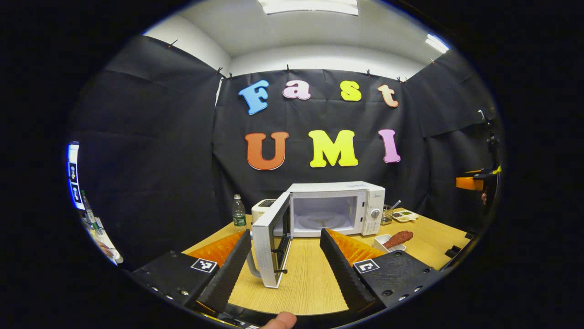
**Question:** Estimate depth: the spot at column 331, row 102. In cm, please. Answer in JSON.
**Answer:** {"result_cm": 99.5}

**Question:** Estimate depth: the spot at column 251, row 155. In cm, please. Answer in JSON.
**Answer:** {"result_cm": 98.1}

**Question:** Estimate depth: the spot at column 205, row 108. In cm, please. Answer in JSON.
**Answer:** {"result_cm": 87.3}

